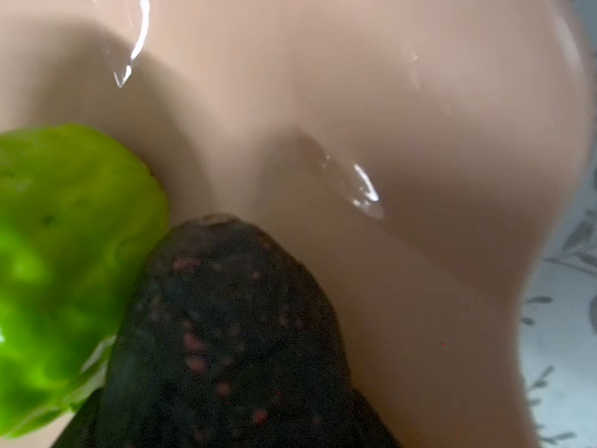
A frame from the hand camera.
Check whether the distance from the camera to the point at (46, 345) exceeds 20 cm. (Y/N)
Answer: N.
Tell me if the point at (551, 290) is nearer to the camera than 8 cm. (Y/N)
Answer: N.
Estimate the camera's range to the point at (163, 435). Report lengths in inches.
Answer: About 2.5 in.
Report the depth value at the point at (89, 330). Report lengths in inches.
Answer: That's 3.1 in.
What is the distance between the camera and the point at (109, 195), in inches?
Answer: It's about 3.4 in away.
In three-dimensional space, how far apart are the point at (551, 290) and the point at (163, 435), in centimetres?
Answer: Best guess: 10.9 cm.
